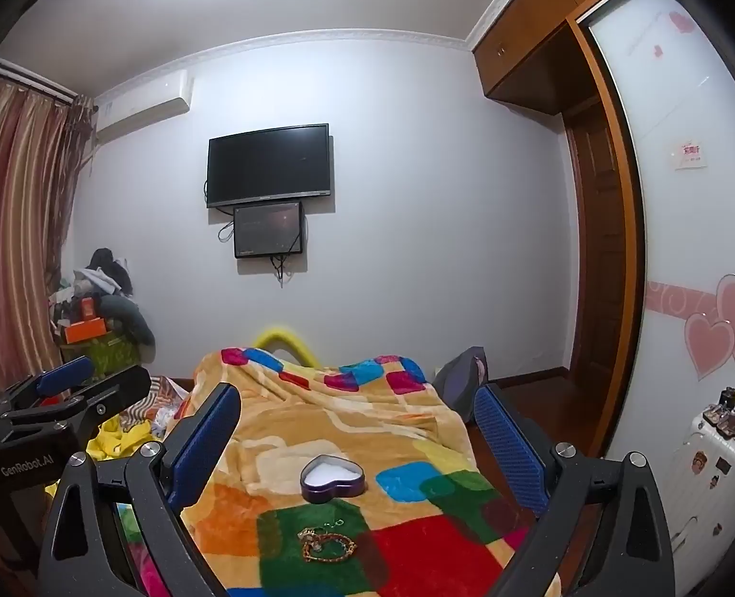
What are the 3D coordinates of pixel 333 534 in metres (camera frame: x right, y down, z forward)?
(-0.041, 0.308, 0.294)

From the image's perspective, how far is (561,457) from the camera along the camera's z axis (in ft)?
0.219

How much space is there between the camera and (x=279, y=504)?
35.2 centimetres

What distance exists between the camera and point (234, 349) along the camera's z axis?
36.44 inches

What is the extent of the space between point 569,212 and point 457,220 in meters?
0.977

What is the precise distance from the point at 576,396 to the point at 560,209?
132.0 centimetres

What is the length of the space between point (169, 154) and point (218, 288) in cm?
98.5

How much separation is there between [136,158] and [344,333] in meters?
1.893

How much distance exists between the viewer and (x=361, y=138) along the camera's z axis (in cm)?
155.4

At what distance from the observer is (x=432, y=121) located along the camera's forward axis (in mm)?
1574

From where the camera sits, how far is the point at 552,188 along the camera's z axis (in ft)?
5.604

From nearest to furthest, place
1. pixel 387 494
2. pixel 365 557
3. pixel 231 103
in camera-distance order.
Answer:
1. pixel 365 557
2. pixel 387 494
3. pixel 231 103

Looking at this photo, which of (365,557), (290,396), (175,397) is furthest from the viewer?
(175,397)

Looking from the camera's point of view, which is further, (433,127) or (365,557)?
(433,127)

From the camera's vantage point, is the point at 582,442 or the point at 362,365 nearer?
the point at 362,365

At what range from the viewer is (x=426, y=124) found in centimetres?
157.4

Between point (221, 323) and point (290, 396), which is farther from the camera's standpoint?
point (221, 323)

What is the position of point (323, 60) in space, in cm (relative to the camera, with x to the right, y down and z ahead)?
(-25.9, -155.1, 144.8)

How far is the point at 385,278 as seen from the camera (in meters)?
1.680

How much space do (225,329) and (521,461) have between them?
1803 mm

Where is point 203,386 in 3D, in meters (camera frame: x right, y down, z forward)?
(-0.516, 0.276, 0.801)

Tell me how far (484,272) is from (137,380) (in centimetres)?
180.7

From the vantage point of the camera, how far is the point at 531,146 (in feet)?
5.423
